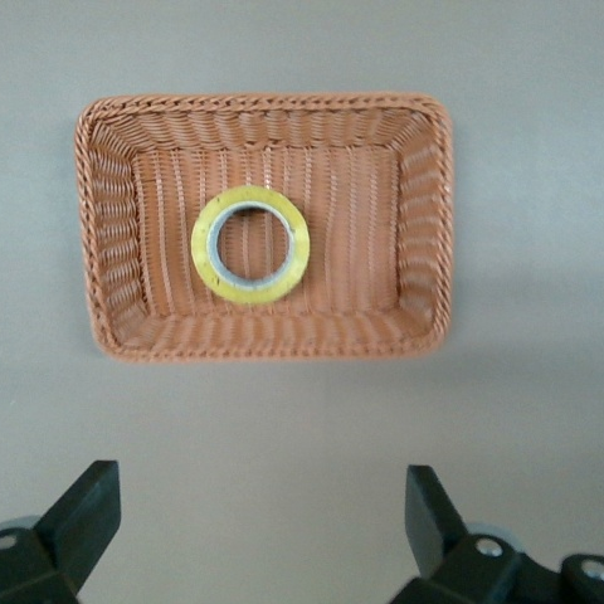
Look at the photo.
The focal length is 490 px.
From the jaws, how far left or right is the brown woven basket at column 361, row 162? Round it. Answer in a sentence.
To line the gripper up with the brown woven basket at column 361, row 162, it needs to move 0.08 m to the right.

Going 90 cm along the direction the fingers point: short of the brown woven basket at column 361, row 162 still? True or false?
False.

